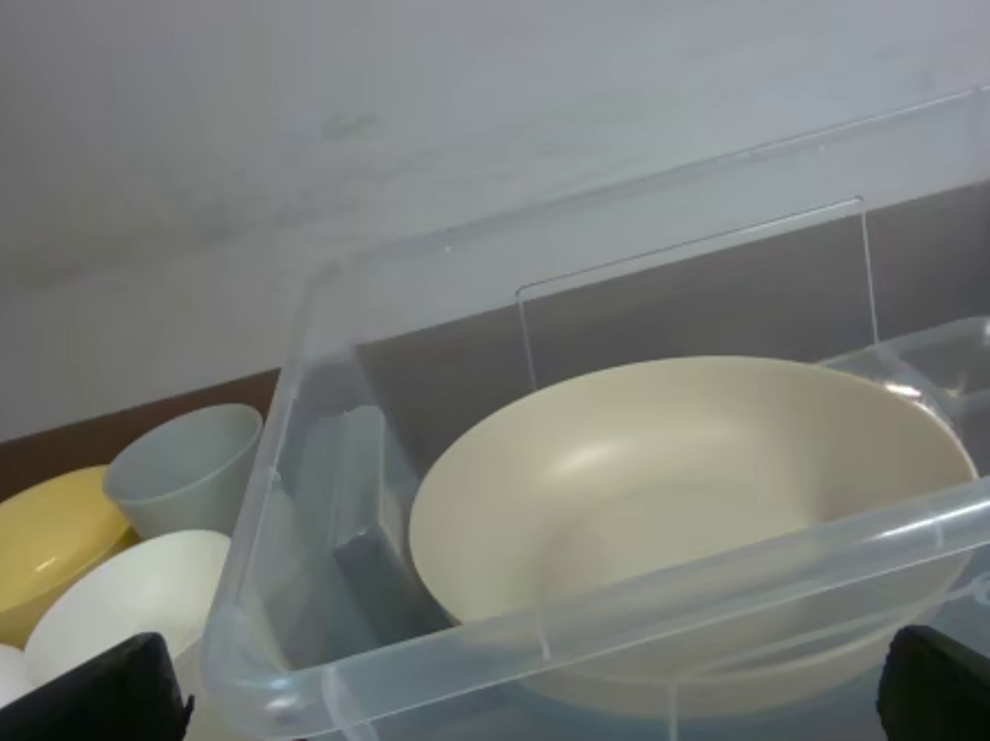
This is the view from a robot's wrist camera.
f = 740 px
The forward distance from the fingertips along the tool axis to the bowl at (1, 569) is twenty-five centimetres.
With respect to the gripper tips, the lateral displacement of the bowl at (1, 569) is thirty centimetres left.
